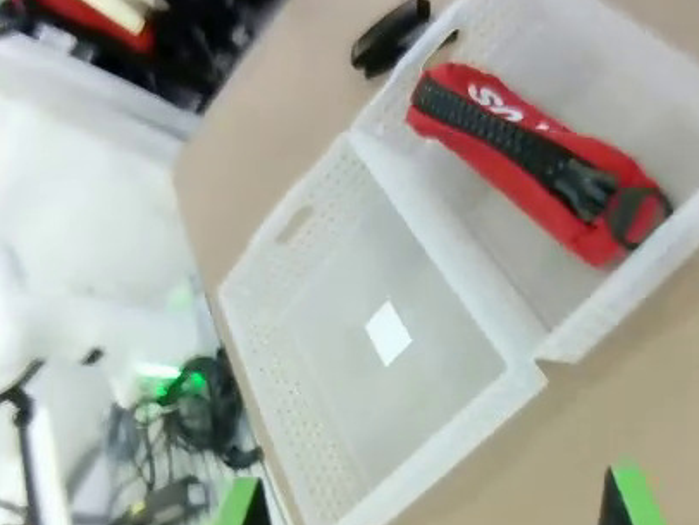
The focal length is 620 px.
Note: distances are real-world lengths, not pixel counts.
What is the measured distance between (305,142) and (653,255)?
1.569 ft

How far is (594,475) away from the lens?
38.0 cm

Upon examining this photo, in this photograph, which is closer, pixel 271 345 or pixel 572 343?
pixel 572 343

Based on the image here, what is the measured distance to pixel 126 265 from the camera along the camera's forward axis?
2.090m

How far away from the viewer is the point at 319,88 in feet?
2.427

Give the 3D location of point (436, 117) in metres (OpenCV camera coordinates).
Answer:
(0.061, -0.104, 0.438)

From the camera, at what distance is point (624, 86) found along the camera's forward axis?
1.465 feet

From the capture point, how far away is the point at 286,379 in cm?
57.5

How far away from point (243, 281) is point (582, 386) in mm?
350

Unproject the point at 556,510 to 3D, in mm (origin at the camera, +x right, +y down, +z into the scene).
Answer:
(141, 171, 391)

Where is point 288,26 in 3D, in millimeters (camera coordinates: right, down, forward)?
(-93, -336, 850)

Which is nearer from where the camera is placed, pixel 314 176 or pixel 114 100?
pixel 314 176

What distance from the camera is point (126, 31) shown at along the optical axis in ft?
5.958

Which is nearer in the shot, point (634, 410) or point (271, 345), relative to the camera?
point (634, 410)

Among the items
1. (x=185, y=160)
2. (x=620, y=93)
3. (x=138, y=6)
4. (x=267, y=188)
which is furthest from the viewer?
(x=138, y=6)

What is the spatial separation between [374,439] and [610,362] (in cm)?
21.8

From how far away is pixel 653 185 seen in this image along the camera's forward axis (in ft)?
1.148

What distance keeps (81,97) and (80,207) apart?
374 mm

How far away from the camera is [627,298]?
37.3cm

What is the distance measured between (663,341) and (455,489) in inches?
7.67

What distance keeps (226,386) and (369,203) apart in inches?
17.56

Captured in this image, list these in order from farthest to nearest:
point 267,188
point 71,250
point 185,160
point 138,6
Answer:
point 71,250 > point 138,6 > point 185,160 > point 267,188

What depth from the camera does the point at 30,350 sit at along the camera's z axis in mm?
810
